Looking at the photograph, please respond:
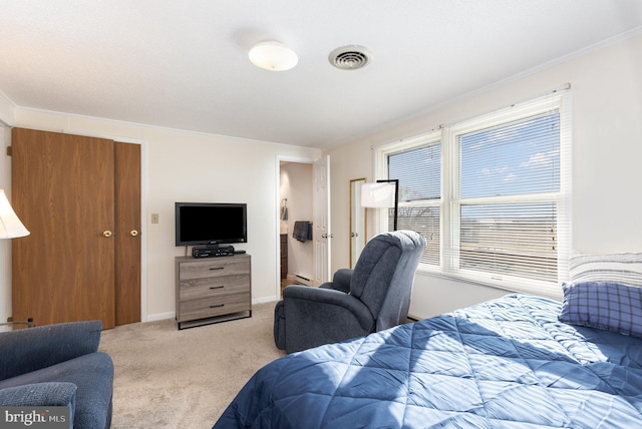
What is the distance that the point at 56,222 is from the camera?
2.98 metres

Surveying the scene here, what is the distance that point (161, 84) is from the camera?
8.10 ft

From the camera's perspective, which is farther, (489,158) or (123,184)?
(123,184)

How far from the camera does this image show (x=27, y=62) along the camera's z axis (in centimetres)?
210

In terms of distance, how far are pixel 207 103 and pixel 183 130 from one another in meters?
1.07

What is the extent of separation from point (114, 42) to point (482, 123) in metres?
2.93

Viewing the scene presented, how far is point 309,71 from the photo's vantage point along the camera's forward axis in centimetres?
227

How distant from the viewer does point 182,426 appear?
1714mm

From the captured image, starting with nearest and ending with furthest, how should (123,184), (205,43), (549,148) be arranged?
(205,43), (549,148), (123,184)

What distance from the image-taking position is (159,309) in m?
3.62

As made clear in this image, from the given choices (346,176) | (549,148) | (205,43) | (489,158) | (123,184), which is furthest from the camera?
(346,176)

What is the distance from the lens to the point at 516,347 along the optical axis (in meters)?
1.24

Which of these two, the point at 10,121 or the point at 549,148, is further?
the point at 10,121

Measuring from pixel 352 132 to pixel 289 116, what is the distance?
1036 millimetres

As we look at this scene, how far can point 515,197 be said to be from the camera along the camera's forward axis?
97.0 inches

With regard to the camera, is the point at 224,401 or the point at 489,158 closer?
the point at 224,401

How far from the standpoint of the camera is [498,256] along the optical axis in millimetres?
2611

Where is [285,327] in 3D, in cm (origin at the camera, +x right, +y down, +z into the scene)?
(-32, 100, 262)

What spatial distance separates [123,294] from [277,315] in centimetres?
205

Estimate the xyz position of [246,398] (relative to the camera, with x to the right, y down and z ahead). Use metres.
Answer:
(-0.28, 0.68, 1.09)

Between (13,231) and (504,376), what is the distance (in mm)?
2538

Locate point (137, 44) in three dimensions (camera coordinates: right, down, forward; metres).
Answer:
(-1.18, -1.10, 1.91)

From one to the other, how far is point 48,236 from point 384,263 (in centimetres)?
329
